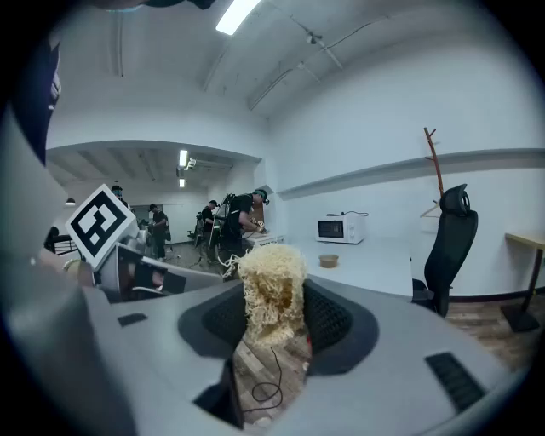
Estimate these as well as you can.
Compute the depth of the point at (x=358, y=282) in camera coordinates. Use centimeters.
~44.1cm
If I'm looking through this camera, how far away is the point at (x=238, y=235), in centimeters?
~174.4cm
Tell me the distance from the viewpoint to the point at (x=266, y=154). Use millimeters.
~2216mm
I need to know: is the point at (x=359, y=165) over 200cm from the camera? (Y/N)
N
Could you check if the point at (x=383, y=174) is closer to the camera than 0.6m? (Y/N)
N
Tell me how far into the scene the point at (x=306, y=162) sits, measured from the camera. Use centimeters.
~172.9cm
